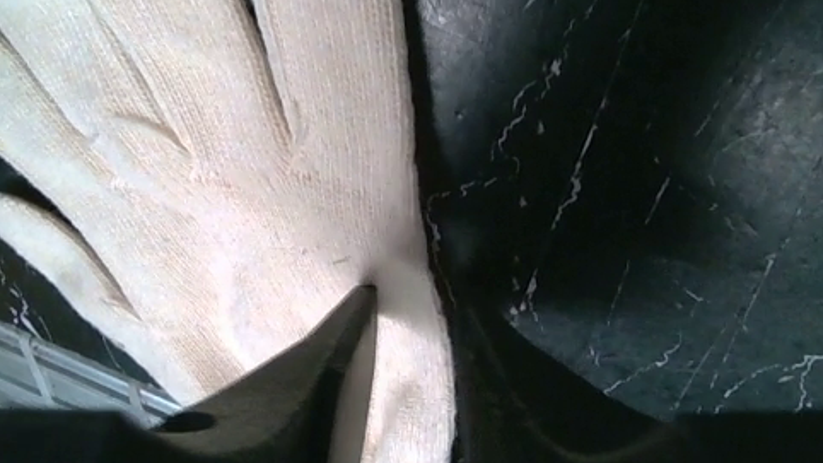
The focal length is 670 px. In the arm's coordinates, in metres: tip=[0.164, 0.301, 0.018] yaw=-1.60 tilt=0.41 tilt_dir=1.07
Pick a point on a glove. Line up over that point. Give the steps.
Glove: pixel (224, 163)
Spot straight below the gripper: (416, 300)
Offset right in the picture: about -0.043 m
Offset up in the picture: about 0.028 m
Picture right, in the arm's axes = (cos(yaw), sin(yaw)) = (cos(-1.60), sin(-1.60)) = (-0.029, -1.000)
Picture up, in the arm's axes = (-sin(yaw), cos(yaw)) = (1.000, -0.029)
Move = offset right * picture right + offset up * picture up = -0.043 * (-0.029, -1.000) + 0.028 * (1.000, -0.029) = (0.029, 0.042) m
Goal = tip + move = (0.164, 0.301) + (0.029, 0.042) = (0.193, 0.343) m
Distance to move = sqrt(0.029^2 + 0.042^2) = 0.051 m
Lined up before the move (within 0.02 m)? 0.051 >= 0.02, so no
